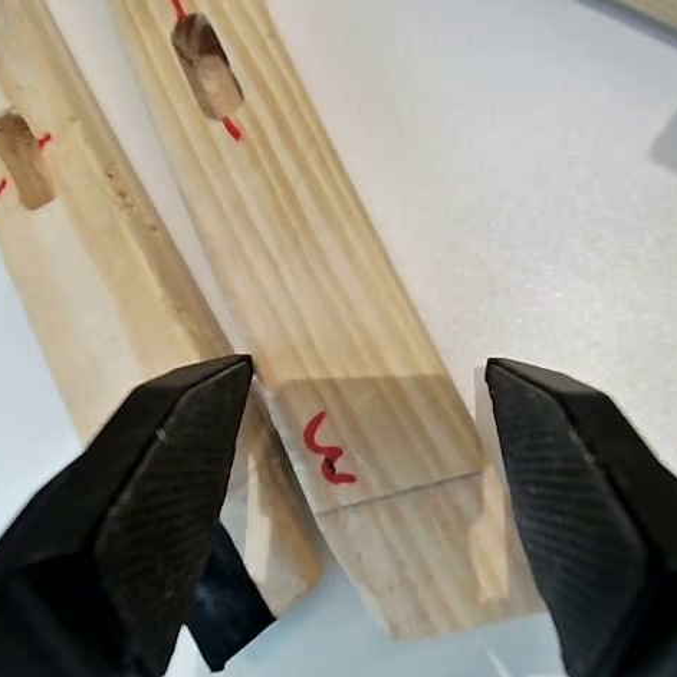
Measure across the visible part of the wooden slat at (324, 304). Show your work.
True size ≈ 4.0 cm
Endpoints: (238, 345), (393, 272)
Size in pixels = sqrt((393 - 238)^2 + (345 - 272)^2) = 171 px
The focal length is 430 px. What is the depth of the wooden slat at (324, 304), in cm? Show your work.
Distance from the camera = focal length * true size / size in pixels = 430 * 4.0 / 171 = 10.1 cm
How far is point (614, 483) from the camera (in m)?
0.057
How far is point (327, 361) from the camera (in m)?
0.097
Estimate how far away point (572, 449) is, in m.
0.064
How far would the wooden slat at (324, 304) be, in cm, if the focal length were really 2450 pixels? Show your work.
Distance from the camera = focal length * true size / size in pixels = 2450 * 4.0 / 171 = 57.3 cm
